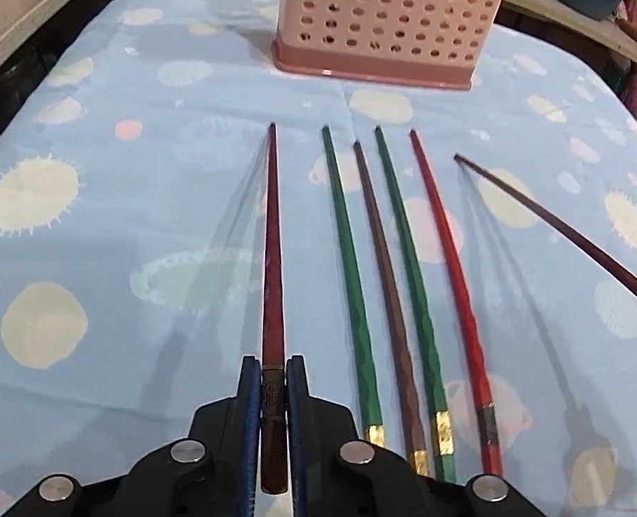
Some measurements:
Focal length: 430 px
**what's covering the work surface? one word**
Tablecloth

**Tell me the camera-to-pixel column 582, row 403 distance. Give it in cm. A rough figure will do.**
20

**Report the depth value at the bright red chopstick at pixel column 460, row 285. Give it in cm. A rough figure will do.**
23

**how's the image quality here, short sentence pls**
It's a bit soft, but bright enough to see everything clearly.

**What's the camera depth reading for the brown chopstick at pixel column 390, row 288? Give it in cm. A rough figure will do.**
22

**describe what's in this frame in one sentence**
A black gripper is closed around a dark red chopstick, with green, brown and red chopsticks lying nearby on a patterned light blue cloth and a pink perforated basket at the back.

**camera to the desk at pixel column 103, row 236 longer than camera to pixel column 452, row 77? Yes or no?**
no

